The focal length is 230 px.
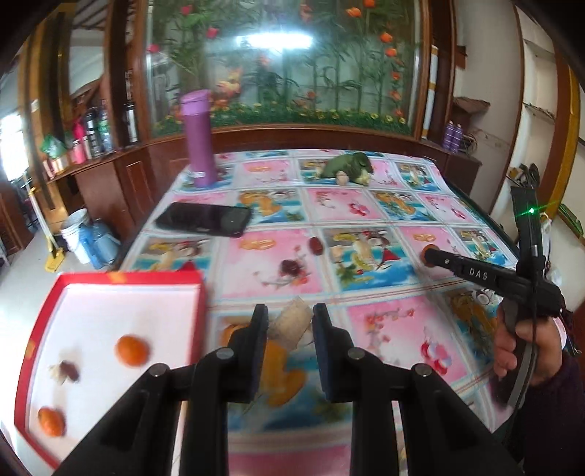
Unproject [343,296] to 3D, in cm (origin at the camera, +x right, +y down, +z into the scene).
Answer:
(6.4, 5.2, 25.9)

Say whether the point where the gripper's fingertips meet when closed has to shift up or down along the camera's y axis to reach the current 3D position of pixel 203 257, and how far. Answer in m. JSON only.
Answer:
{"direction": "up", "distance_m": 0.028}

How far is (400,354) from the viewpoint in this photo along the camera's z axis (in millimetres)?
197

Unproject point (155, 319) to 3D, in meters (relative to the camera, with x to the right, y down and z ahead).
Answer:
(-0.145, 0.073, 0.206)

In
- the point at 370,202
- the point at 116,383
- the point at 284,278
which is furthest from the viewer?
the point at 370,202

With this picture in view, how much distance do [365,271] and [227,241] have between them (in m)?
0.20

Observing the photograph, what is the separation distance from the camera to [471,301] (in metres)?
0.24

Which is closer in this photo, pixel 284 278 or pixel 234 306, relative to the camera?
pixel 234 306

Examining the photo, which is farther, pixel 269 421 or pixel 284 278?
pixel 284 278

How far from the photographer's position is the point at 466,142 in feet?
3.72

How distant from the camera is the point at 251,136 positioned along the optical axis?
3.789ft

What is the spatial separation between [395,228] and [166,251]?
1.263ft

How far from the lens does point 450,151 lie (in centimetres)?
114.9

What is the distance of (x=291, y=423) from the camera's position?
0.15 m

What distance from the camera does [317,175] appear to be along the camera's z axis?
0.53m

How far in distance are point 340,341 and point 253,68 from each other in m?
1.41

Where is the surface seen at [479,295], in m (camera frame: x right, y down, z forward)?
(0.294, 0.066, 0.250)

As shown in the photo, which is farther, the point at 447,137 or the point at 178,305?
the point at 447,137

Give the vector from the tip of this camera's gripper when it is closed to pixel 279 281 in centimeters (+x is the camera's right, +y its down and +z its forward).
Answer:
(-1.2, 0.0, 14.6)

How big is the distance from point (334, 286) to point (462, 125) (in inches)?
65.30

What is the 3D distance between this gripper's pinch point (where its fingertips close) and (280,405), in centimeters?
10.3

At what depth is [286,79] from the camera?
1.03 meters

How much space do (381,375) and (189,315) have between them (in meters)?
0.21

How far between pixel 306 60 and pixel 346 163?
1017 millimetres

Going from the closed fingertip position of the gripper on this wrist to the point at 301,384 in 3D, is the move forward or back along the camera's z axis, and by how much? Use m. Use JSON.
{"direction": "forward", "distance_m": 0.048}

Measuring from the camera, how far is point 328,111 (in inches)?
45.98

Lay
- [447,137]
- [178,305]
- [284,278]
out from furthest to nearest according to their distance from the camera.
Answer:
[447,137] → [284,278] → [178,305]
